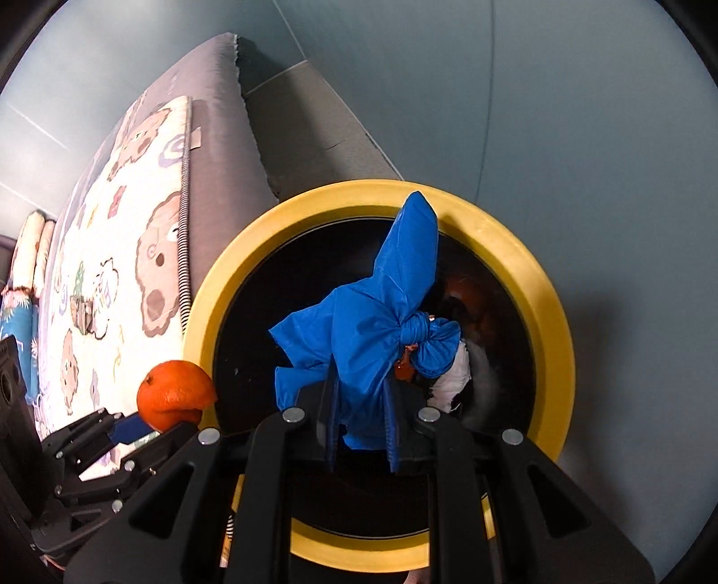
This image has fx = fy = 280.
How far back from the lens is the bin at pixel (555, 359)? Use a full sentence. In this image, the depth of the bin at pixel (555, 359) is roughly 5.0in.
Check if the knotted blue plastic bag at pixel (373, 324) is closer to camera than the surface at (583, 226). Yes
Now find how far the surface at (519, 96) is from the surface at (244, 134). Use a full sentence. The distance of the surface at (244, 134) from the surface at (519, 96) is about 23.2in.
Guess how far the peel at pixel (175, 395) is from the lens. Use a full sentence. The peel at pixel (175, 395) lies at roughly 4.3in from the camera.
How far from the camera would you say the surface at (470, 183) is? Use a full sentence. The surface at (470, 183) is at a depth of 14.5in.
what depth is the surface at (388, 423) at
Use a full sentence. The surface at (388, 423) is at a depth of 3.1in.
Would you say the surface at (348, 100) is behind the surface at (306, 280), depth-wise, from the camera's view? Yes
